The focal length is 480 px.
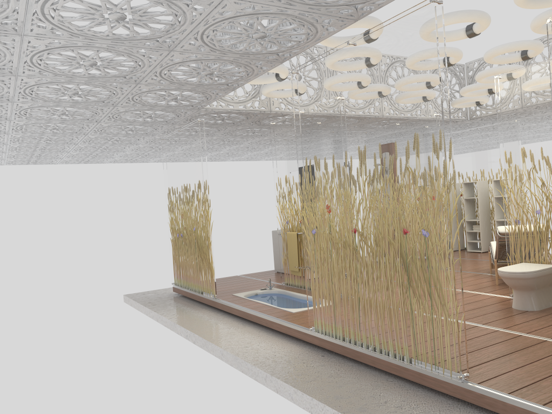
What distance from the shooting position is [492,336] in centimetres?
420

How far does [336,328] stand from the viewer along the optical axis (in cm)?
438

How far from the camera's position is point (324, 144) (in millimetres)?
4355

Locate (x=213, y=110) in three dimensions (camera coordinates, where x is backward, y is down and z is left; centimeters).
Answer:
(-731, -148, 95)

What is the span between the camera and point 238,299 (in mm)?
6714

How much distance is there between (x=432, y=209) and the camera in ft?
10.9

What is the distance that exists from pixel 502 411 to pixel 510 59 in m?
5.14

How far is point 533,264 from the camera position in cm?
521

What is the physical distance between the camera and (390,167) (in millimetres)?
3656

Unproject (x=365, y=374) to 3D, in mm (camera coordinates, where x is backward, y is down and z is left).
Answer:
(-3945, 1386, -736)

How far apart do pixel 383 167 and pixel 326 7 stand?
132 cm

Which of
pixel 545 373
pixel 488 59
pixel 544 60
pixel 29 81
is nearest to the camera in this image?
pixel 545 373

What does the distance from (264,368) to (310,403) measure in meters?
0.78

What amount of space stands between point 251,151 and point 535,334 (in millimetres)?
9685

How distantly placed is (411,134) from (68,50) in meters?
3.07

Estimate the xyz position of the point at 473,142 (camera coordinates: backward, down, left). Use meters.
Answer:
(-10.20, -1.37, -4.20)

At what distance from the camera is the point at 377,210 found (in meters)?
3.81

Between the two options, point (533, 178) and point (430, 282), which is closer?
point (430, 282)

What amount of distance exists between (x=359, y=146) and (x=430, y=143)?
0.74 metres

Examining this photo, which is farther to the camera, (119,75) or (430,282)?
(119,75)

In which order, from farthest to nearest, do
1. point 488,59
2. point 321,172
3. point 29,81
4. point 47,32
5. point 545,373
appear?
point 488,59 → point 29,81 → point 321,172 → point 47,32 → point 545,373

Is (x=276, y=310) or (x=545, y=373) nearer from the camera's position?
(x=545, y=373)

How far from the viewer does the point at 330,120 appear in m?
4.25
